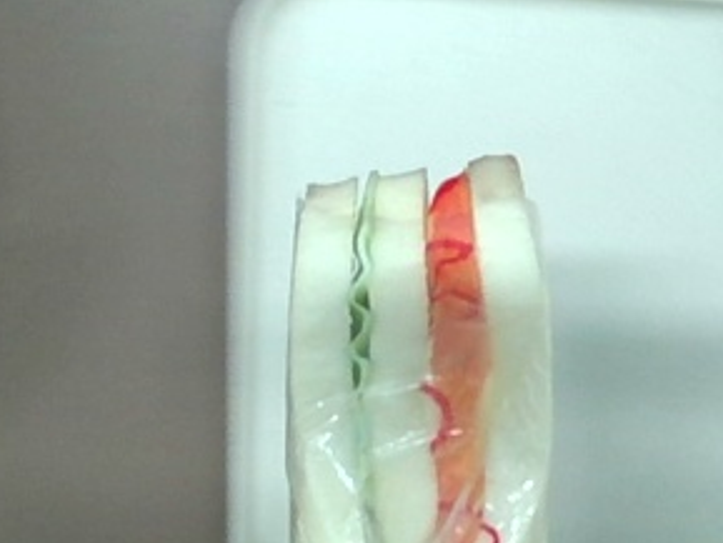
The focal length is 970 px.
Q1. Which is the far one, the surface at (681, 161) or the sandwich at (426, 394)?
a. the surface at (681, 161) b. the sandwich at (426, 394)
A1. a

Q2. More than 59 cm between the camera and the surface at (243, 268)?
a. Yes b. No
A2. b

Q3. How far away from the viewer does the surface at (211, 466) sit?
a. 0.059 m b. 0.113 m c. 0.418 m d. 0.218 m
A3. c

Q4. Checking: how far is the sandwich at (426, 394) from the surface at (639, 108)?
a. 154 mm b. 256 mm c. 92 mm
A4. b

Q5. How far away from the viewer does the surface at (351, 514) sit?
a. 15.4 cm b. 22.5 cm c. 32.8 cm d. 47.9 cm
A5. a

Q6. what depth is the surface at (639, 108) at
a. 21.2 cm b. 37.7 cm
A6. b

